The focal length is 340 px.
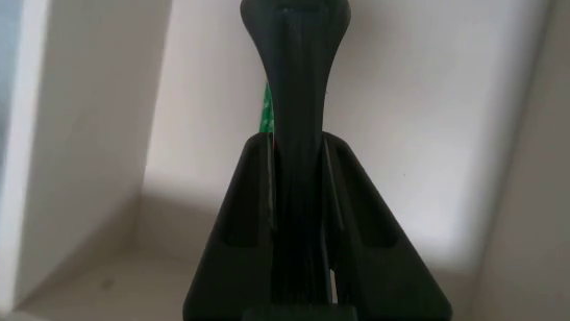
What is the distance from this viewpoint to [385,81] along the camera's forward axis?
0.300 meters

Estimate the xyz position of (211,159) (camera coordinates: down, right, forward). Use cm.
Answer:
(-0.1, -7.3, 33.3)

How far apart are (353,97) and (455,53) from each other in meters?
0.089

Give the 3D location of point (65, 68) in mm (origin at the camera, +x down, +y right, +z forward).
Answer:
(-65, -155, 232)

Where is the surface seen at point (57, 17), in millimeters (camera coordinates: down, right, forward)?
(-96, -151, 219)

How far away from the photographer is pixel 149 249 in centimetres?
35.5

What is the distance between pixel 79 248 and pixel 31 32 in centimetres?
17.3

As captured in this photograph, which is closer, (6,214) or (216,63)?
(6,214)

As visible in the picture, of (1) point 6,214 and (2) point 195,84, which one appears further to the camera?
(2) point 195,84

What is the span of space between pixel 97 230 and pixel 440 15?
34.7 centimetres

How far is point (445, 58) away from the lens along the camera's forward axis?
0.949 feet

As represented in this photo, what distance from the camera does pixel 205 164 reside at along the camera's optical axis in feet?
1.097

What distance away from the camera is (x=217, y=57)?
1.038 ft

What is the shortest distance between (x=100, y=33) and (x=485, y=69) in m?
0.306

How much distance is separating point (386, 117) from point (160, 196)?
232 millimetres

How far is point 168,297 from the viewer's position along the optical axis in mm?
296

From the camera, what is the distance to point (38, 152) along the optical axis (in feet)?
0.750

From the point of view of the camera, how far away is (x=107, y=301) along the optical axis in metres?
0.274

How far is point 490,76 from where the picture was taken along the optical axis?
0.283 meters

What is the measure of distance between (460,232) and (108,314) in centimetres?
30.2

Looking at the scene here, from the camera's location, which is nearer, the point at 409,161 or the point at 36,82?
the point at 36,82
